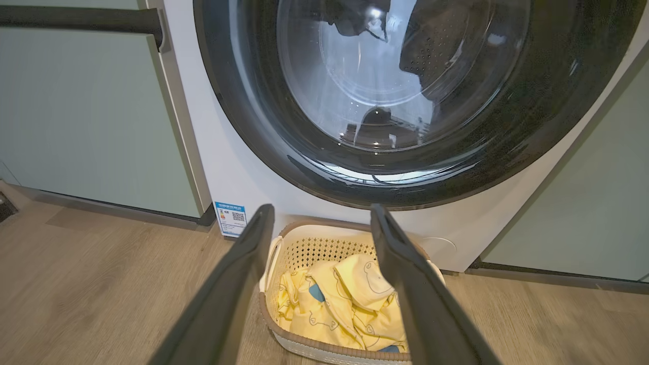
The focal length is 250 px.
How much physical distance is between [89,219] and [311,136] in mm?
698

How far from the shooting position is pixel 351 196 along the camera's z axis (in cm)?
40.5

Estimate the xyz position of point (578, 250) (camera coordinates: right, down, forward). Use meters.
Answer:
(0.523, 0.148, 0.480)

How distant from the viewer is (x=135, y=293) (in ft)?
1.683

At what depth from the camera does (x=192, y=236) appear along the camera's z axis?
63.1 centimetres

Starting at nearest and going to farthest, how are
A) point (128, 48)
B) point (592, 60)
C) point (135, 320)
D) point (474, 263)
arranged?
point (592, 60) < point (128, 48) < point (135, 320) < point (474, 263)

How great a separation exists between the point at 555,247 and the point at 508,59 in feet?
1.409

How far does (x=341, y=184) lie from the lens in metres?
0.397

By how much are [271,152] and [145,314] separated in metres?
0.431

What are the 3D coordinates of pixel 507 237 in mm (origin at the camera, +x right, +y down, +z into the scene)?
(364, 117, 478)

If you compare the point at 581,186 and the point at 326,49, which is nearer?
the point at 326,49

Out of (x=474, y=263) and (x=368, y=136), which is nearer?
(x=368, y=136)

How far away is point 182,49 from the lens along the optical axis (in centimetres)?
33.1

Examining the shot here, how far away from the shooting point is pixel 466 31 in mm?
283

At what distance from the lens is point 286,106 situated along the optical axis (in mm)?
356

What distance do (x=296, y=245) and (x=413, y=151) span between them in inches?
11.52

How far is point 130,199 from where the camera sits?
0.559 metres

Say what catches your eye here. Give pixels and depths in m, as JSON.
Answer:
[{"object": "door", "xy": [405, 91], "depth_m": 0.342}, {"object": "basket", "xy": [324, 245], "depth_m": 0.516}, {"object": "clothes", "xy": [349, 299], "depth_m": 0.429}]
